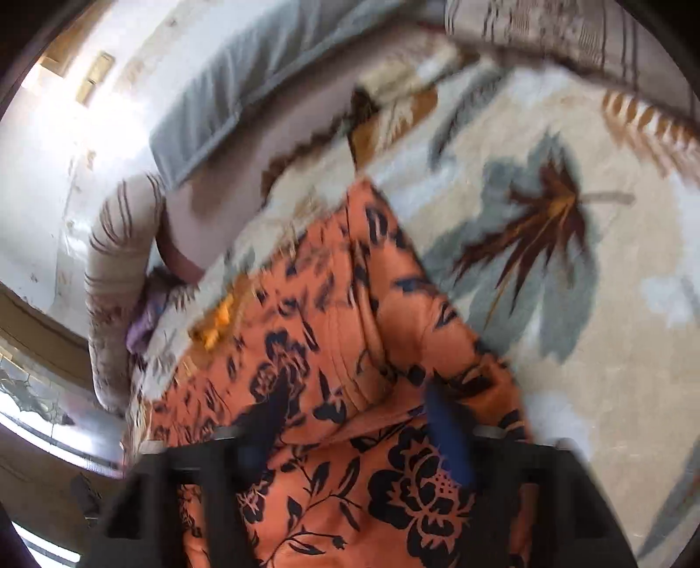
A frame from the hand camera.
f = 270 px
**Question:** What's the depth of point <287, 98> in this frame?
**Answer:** 12.9 inches.

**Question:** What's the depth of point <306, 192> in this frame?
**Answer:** 13.4 inches.

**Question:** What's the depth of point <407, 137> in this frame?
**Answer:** 10.1 inches.

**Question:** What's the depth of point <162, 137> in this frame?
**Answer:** 10.9 inches.

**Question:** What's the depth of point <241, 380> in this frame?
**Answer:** 8.2 inches.

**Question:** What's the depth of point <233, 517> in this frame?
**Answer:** 1.7 inches.

